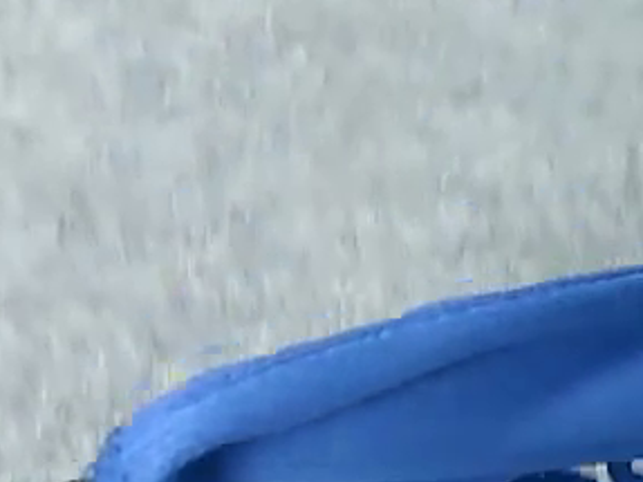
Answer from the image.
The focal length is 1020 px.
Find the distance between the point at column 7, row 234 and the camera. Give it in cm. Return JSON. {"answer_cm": 25.7}
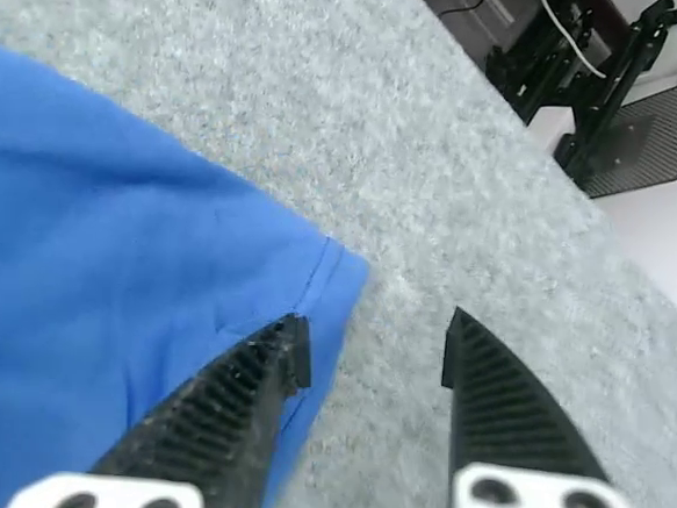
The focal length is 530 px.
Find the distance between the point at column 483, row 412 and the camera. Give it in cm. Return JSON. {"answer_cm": 9.7}
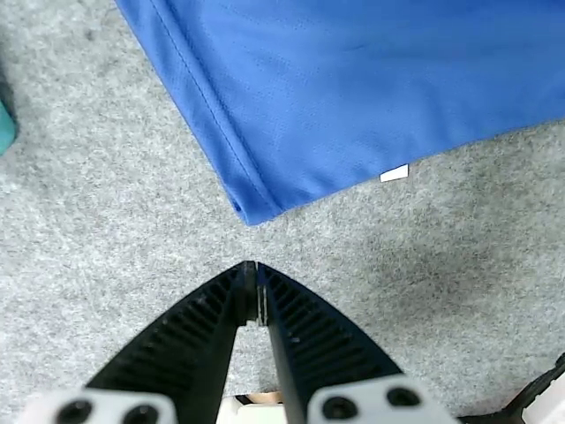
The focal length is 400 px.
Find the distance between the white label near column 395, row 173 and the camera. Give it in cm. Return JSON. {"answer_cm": 20.4}
